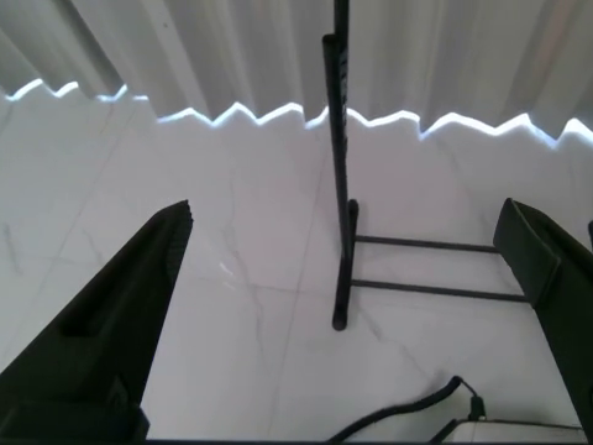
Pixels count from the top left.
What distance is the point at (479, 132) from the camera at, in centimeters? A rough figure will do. 135 cm.
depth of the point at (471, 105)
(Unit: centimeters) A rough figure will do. 134 cm.
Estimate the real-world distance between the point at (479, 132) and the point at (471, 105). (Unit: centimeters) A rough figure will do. 10 cm.
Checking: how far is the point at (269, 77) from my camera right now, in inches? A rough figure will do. 55 in.
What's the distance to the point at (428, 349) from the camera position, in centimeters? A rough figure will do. 103 cm.
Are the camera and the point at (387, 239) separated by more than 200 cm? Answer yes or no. No.
